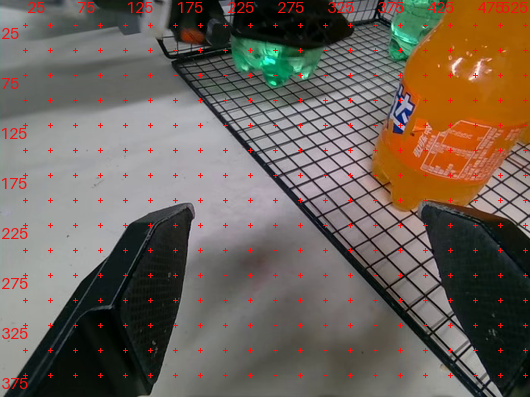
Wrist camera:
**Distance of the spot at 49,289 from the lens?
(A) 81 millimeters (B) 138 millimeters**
B

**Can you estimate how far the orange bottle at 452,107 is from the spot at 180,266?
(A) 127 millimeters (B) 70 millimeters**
A

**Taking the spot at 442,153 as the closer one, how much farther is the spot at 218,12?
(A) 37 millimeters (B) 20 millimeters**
A

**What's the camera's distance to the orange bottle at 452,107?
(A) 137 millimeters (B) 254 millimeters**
A

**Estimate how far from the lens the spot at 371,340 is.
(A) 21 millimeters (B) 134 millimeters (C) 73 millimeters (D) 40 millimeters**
B

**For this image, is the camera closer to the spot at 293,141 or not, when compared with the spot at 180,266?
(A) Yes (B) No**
B

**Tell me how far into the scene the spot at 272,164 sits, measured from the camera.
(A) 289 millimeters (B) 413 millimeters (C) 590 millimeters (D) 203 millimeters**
D

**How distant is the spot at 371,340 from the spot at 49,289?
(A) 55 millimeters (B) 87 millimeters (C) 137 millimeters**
C

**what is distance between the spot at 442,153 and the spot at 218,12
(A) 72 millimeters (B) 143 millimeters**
B

